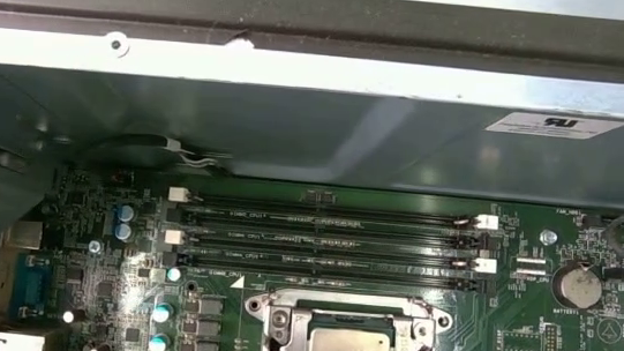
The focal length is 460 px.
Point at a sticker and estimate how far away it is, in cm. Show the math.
Location: (517, 122)
Edges: (497, 121), (608, 131)
Size in pixels = sqrt((608 - 497)^2 + (131 - 121)^2) = 111 px
Real size: about 3.1 cm
Depth = focal length * real size / size in pixels = 460 * 3.1 / 111 = 12.8 cm
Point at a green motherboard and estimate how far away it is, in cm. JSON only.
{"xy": [525, 278], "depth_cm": 22.8}
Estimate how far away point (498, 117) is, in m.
0.122
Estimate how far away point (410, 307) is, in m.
0.224
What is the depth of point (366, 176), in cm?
20.3
